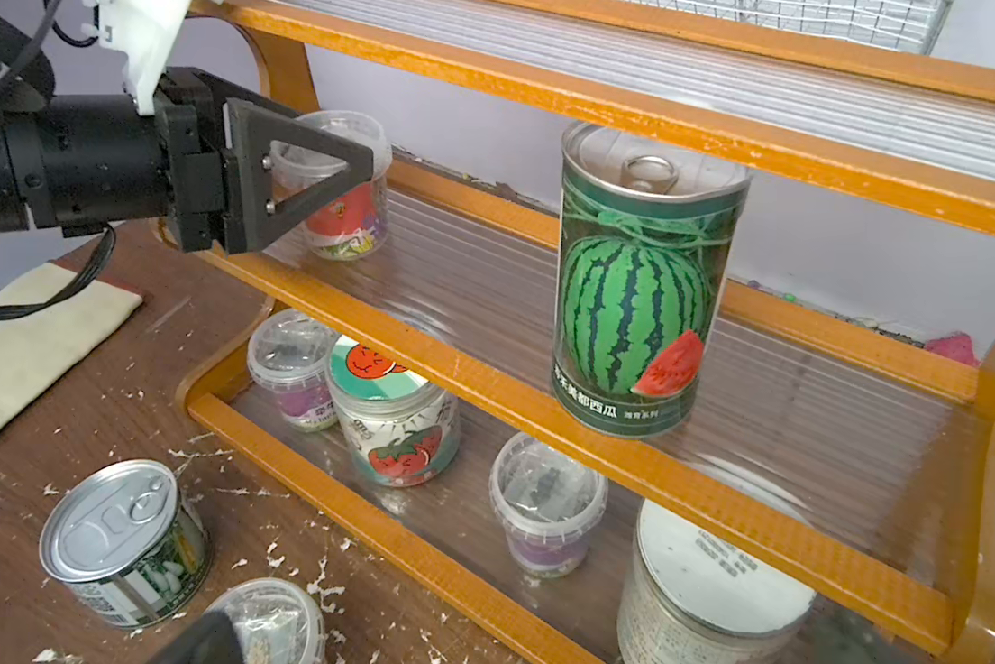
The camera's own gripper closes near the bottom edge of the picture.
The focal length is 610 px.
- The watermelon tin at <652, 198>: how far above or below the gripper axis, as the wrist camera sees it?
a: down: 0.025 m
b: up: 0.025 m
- b
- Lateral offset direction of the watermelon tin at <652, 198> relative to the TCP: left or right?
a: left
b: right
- b
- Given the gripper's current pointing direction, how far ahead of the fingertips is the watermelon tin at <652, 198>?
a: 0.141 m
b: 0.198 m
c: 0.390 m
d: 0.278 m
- a
